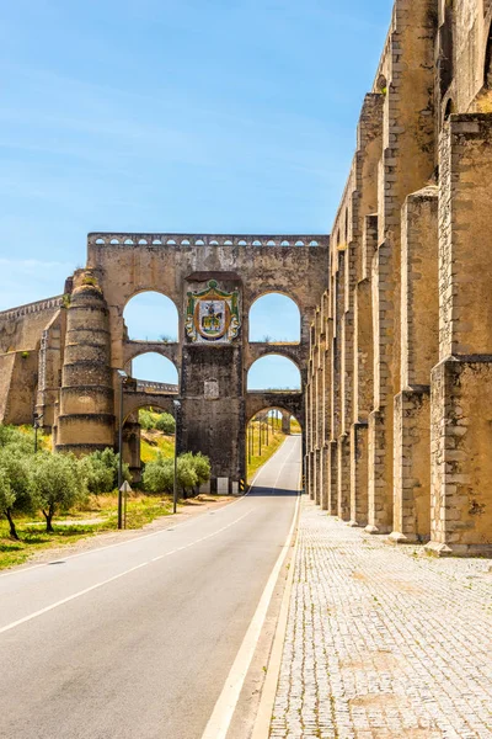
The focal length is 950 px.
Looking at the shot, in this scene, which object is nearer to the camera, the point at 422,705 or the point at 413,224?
the point at 422,705

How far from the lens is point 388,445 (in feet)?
78.2

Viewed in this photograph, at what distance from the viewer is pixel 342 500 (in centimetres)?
3275

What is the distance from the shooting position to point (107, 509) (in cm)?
4612

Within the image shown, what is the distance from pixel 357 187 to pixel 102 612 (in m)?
26.7

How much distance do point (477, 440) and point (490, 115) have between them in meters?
5.46

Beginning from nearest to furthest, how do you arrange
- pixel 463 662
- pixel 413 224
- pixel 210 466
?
1. pixel 463 662
2. pixel 413 224
3. pixel 210 466

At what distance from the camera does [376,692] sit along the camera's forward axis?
6059mm

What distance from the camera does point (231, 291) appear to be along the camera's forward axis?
63.5 m

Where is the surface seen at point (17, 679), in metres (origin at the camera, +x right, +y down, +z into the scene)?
(-1.65, 2.24, 6.89)

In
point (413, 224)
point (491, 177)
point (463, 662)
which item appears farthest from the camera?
point (413, 224)

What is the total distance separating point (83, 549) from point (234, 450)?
3864cm

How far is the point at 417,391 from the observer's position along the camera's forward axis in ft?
62.8

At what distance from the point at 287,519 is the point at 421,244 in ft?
61.6

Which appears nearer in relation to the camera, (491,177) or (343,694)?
(343,694)

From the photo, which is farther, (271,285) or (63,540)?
(271,285)

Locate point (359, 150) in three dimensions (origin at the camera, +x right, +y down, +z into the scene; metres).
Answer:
(4.05, -7.78, 33.97)

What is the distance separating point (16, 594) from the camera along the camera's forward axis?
41.8 feet

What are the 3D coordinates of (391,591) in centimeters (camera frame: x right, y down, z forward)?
(176, 268, 1152)

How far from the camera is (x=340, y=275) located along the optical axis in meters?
39.5

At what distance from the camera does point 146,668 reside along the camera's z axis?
290 inches

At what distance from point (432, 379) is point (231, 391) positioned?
1837 inches

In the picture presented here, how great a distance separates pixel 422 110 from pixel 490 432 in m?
12.7
